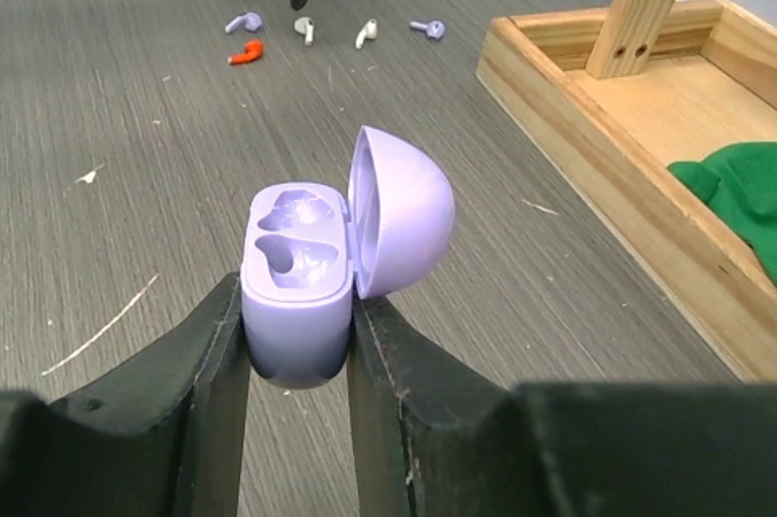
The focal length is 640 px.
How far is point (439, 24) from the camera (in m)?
0.557
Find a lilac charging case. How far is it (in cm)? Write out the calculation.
Location: (313, 242)
Edge pixels: (247, 339), (418, 150)
Apparent size = √((418 − 247)² + (339 − 150)²) = 255 px
Real size ≈ 4.6 cm
Distance = focal length × real size / apparent size = 640 × 4.6 / 255 = 11.5 cm
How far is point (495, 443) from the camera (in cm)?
4.1
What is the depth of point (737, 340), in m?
0.324
